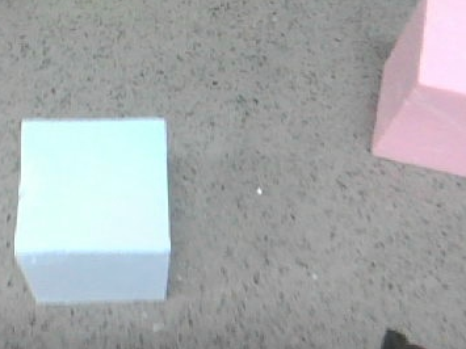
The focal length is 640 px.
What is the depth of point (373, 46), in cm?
36.4
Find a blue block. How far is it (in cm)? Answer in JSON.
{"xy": [93, 232], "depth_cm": 24.5}
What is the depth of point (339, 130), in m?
0.340
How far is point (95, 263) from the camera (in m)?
0.252
